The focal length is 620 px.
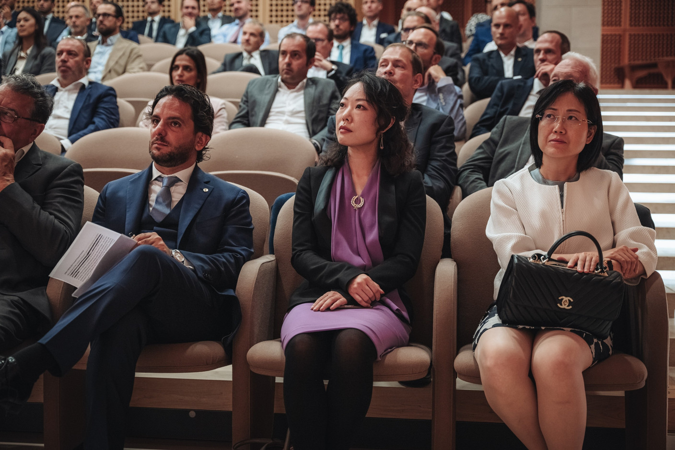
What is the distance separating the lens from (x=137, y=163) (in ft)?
8.92

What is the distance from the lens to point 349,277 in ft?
5.69

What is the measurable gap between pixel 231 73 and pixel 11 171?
8.58 feet

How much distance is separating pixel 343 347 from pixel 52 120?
9.06 ft

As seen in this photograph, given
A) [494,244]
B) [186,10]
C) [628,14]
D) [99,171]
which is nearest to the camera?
[494,244]

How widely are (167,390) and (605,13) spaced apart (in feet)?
29.0

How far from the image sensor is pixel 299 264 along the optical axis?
1.82 m

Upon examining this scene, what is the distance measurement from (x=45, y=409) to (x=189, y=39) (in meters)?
5.56

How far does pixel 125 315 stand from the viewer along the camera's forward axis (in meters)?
1.58

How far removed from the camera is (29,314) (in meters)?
1.72

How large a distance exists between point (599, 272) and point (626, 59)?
837cm

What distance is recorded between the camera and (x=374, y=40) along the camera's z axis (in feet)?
20.2

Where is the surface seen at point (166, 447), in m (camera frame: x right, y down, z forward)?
(-0.53, 0.68, 1.92)

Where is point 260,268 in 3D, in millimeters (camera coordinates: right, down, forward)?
(-220, 124, 1771)

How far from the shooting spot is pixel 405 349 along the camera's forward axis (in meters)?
1.64

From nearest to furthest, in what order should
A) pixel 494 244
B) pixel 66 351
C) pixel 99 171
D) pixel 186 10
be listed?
pixel 66 351, pixel 494 244, pixel 99 171, pixel 186 10

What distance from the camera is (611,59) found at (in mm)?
8875

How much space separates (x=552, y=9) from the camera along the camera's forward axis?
5.63 metres

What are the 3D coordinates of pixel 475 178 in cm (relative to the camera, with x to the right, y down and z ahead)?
(54, -18, 244)

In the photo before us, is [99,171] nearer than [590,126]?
No

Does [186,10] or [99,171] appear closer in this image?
[99,171]

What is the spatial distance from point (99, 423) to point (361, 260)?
0.81 meters

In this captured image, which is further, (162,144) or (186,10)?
(186,10)
